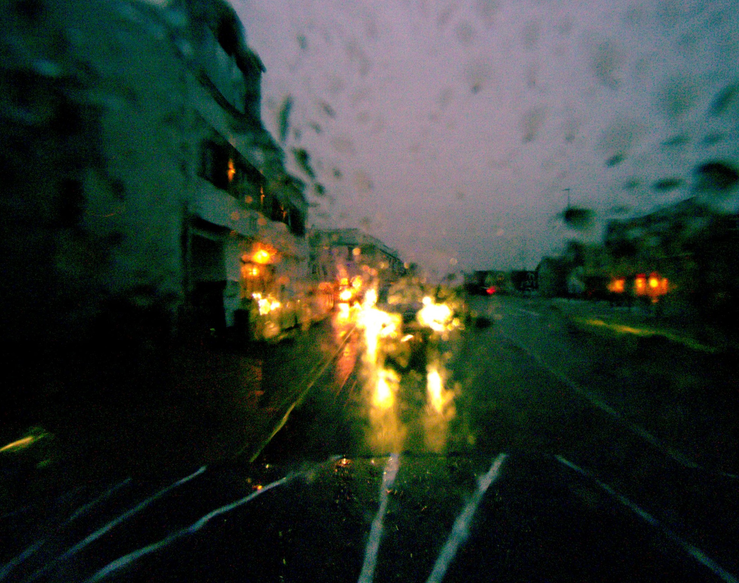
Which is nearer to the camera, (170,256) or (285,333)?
(170,256)

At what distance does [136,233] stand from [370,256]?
1995 inches

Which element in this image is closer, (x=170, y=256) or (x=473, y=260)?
(x=170, y=256)

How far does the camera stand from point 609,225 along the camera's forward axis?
46519 millimetres

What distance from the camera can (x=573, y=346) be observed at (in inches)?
311

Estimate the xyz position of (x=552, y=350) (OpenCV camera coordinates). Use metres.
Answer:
(4.55, 1.47, 7.57)

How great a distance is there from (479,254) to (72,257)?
12.5m

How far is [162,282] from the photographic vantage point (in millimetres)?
8029

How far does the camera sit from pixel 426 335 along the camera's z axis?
28.5 feet

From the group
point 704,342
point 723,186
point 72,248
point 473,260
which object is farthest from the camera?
point 723,186

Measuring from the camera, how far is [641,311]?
12720 millimetres

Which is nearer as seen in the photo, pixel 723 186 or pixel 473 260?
pixel 473 260

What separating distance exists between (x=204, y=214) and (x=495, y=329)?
10556mm

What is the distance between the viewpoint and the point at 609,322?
36.3 ft

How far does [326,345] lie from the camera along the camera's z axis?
9.69 m

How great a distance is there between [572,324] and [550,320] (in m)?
1.57

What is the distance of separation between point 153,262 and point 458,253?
398 inches

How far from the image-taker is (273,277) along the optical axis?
631 inches

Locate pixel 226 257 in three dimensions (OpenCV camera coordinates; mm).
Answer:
(-4600, -1097, 10869)

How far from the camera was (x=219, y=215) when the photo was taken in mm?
10342

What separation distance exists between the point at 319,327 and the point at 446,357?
24.4ft

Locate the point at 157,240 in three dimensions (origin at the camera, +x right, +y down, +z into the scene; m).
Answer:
(-4.96, -1.20, 8.03)

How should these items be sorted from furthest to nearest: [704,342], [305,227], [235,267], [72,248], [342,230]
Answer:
1. [342,230]
2. [305,227]
3. [235,267]
4. [72,248]
5. [704,342]
